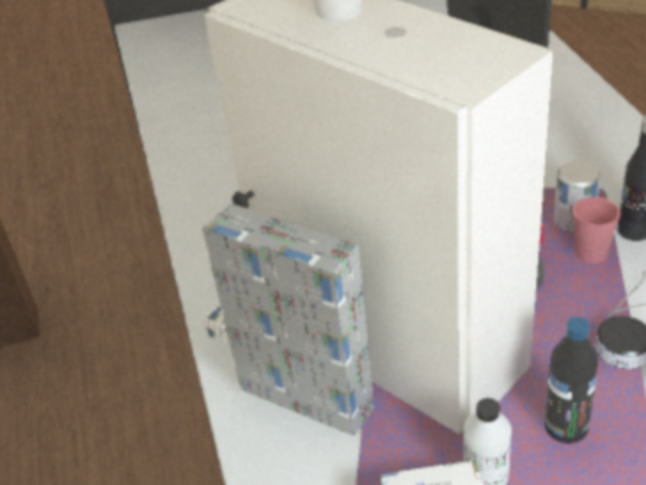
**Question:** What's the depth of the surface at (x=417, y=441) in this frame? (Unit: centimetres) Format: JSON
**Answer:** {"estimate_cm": 123.3}

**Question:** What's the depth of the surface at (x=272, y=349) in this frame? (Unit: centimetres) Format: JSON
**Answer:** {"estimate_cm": 123.0}

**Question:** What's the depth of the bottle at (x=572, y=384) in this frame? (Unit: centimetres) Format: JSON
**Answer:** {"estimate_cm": 112.2}

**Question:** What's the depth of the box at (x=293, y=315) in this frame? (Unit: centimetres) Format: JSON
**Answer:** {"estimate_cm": 115.5}

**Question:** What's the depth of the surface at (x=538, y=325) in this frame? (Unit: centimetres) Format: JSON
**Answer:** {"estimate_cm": 137.5}

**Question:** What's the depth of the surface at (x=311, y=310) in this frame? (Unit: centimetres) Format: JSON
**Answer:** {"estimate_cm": 112.7}

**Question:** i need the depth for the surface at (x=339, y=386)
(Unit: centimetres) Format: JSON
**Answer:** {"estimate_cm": 119.5}

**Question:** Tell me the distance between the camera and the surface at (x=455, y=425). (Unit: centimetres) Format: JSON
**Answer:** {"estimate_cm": 122.5}

